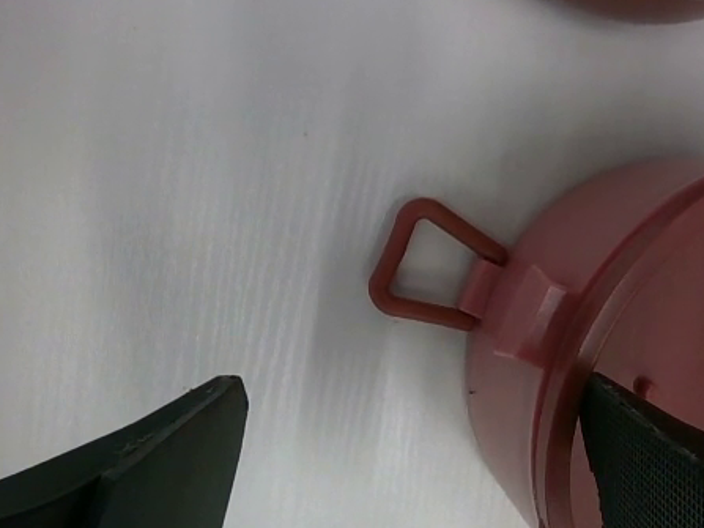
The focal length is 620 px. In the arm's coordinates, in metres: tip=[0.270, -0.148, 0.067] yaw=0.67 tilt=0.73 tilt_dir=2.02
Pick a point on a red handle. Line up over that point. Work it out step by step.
Red handle: at (399, 306)
Where the gripper would land: (376, 342)
Offset right in the image ≈ 0.006 m
Offset up in the image ≈ 0.013 m
Image right, in the arm's axes = (cos(yaw), sin(yaw)) = (cos(0.67), sin(0.67)) = (0.784, 0.621)
Image up, in the arm's axes = (-sin(yaw), cos(yaw)) = (-0.621, 0.784)
Move = offset right × image right + offset up × image up = 0.006 × (0.784, 0.621) + 0.013 × (-0.621, 0.784) = (-0.003, 0.014) m
Target = tip + move = (0.270, -0.148) + (-0.003, 0.014) = (0.267, -0.134) m
Length of the move = √((-0.003)² + 0.014²) = 0.014 m
Lined up before moving (within 0.02 m)? 0.014 < 0.02, so yes
